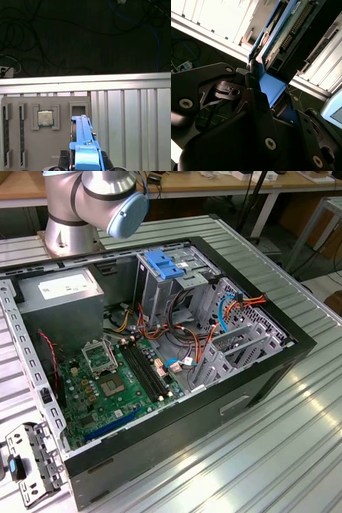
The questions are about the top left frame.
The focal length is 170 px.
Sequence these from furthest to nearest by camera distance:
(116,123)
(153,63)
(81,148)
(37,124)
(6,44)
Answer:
(153,63) > (6,44) > (116,123) > (37,124) > (81,148)

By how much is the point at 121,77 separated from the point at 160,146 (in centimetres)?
19.2

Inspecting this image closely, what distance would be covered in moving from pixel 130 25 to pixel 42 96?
1.08m

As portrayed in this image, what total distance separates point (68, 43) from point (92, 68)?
9.65 inches

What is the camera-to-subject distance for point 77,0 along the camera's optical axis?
1242 mm

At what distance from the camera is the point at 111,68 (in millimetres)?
1272

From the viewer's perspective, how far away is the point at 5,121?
0.37 metres

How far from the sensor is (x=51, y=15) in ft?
4.02

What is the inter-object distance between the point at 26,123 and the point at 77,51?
0.92m

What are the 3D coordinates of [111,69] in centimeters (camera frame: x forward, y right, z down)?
(127.2, 18.1, -11.3)

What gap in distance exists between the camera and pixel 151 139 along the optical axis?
426mm

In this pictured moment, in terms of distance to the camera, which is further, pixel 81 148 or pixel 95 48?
pixel 95 48

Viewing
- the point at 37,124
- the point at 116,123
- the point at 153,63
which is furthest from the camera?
the point at 153,63

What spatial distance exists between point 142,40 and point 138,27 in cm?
10.0

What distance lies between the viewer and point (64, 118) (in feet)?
1.31

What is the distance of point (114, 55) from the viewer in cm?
127.5

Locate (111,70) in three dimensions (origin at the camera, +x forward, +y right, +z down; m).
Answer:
(1.273, 0.188, -0.110)

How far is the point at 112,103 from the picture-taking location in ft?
1.37

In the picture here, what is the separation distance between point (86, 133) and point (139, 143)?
29.7 centimetres

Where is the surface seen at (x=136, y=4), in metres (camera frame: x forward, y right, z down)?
(1.284, 0.363, -0.581)

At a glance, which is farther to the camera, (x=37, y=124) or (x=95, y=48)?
(x=95, y=48)

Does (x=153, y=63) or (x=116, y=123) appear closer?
(x=116, y=123)

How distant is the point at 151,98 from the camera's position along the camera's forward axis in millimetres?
426
